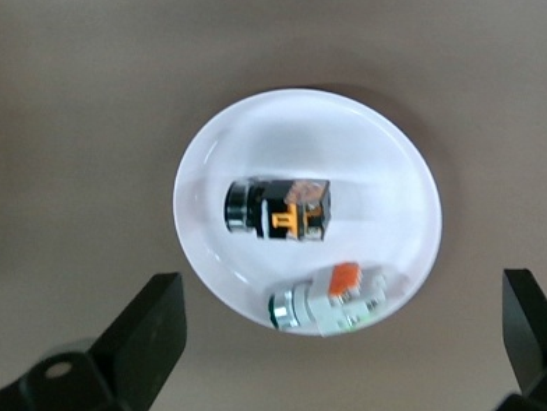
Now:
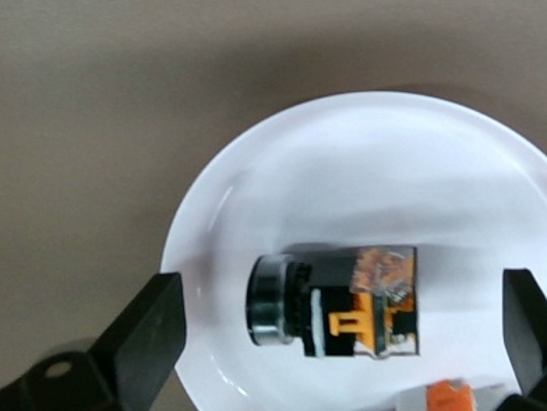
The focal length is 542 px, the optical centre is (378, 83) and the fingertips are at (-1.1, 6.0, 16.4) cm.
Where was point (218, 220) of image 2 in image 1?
[209, 158]
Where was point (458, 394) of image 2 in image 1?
[351, 269]
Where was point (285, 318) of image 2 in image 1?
[247, 216]
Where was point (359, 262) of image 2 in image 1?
[293, 187]
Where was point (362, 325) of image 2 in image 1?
[291, 222]
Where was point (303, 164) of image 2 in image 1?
[263, 127]
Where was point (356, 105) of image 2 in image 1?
[297, 95]
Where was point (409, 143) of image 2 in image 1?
[328, 120]
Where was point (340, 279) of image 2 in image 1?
[279, 195]
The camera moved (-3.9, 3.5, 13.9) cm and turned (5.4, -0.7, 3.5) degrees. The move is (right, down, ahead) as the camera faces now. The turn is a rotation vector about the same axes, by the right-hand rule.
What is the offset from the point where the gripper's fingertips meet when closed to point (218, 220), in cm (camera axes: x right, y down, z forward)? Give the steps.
Match in image 1: (209, 158)
Lens distortion: small
With the camera's turn undone = (209, 158) rotated by (-5.4, 0.7, -3.5) degrees = (220, 221)
Parallax in x = 220 − 218 = 2 px, too small to triangulate
Depth by eye ≈ 22.8 cm
Right of the camera = (x − centre x) × depth / focal length = (218 − 378) × 22.8 / 542 = -6.7 cm
Down from the camera = (y − centre y) × depth / focal length = (220 − 83) × 22.8 / 542 = 5.8 cm
From the fingertips = (right, down, depth) − fingertips = (-6.7, 5.8, 22.8) − (-1.1, 6.0, 16.4) = (-5.6, -0.2, 6.4) cm
Would closing now pinch that exact spot? no
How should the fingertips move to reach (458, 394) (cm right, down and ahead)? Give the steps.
Match in image 1: (351, 269)
Lens distortion: small
With the camera's turn undone = (351, 269) rotated by (-5.4, 0.7, -3.5) degrees = (370, 329)
Parallax in x = 370 − 458 = -88 px
Pixels from centre = 370 − 378 = -8 px
Depth = (focal length × move right − pixels from centre × move ahead) / parallax = (542 × (-3.9) − (-8) × 13.9) / (-88) = (-2113.8 − (-111.2)) / (-88) = -2002.6 / (-88) = 22.8 cm
Right of the camera ≈ 3.4 cm
Down from the camera ≈ 13.3 cm
From the fingertips = (right, down, depth) − fingertips = (3.4, 13.3, 22.8) − (-1.1, 6.0, 16.4) = (4.5, 7.3, 6.4) cm
Would closing now pinch that exact spot? no
